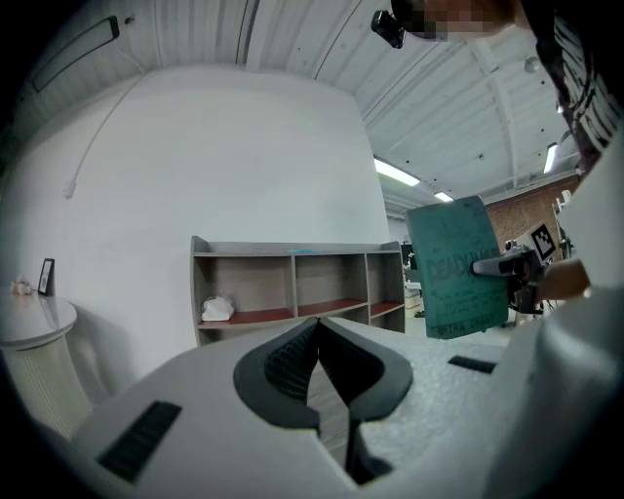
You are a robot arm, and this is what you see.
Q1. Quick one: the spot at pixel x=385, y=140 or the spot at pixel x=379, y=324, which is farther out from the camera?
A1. The spot at pixel x=385, y=140

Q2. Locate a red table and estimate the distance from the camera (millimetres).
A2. No red table in view

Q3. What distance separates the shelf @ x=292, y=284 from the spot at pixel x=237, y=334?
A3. 298 mm

